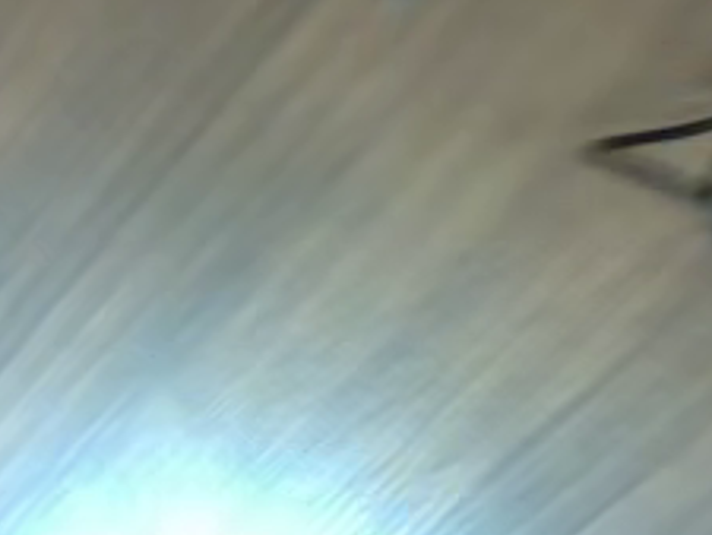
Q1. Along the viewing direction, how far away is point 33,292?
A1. 37.9 cm

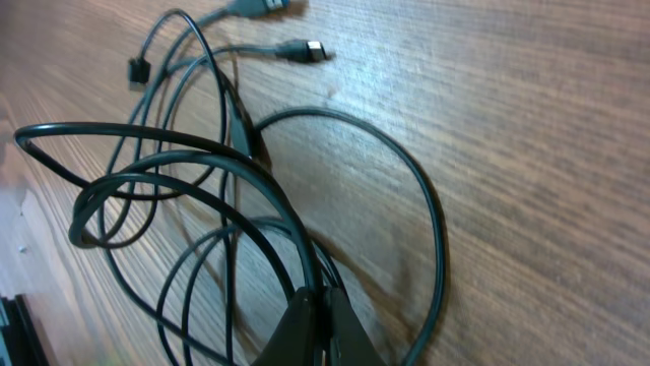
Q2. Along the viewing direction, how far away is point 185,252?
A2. 21.4 cm

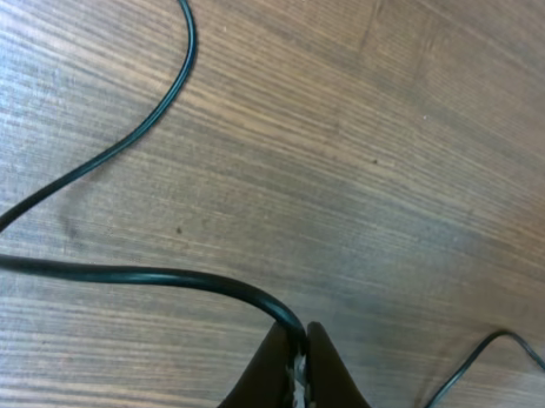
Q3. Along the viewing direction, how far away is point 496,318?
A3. 23.7 cm

